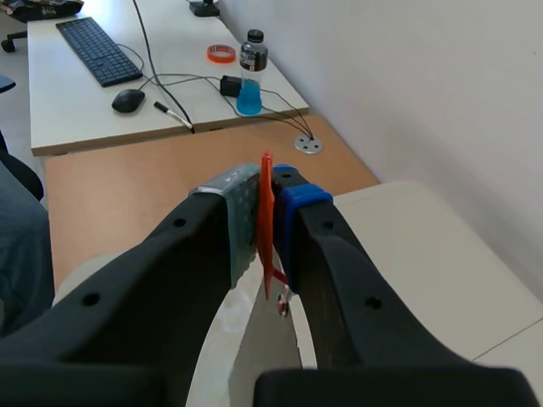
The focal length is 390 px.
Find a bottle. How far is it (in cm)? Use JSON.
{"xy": [254, 53], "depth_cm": 94.9}
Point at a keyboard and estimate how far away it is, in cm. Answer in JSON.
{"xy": [94, 48], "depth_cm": 116.8}
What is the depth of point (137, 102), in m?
1.00
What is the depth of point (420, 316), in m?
0.46
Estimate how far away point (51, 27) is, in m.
1.25
